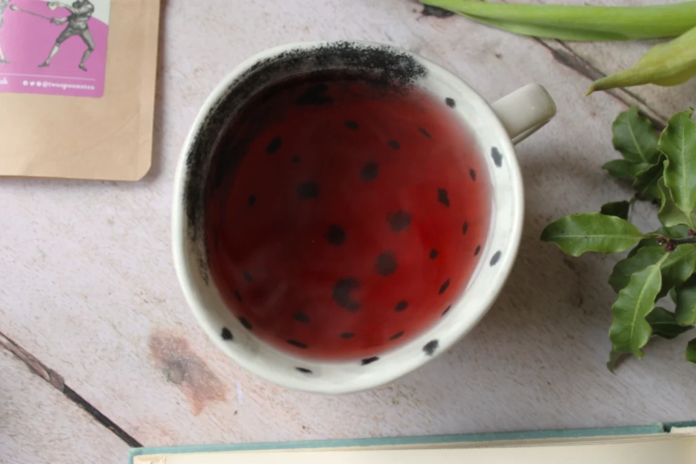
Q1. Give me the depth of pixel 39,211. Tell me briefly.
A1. Approximately 29.4 centimeters.

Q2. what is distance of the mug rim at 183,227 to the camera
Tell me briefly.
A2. I'd say 22.1 centimeters.

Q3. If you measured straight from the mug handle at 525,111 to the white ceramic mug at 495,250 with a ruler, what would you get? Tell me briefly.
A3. 4.2 centimeters or so.

